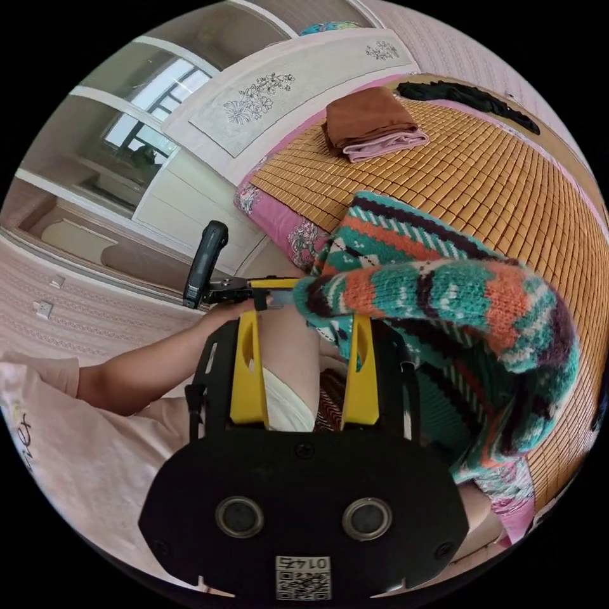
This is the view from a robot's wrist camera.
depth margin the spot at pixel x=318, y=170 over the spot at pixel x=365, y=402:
0.451 m
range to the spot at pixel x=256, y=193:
0.694 m
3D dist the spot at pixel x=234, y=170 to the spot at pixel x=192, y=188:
0.309 m
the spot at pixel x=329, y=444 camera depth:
0.045 m
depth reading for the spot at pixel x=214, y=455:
0.040 m
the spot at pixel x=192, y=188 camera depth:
0.821 m
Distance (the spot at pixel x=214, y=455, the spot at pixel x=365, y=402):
0.058 m
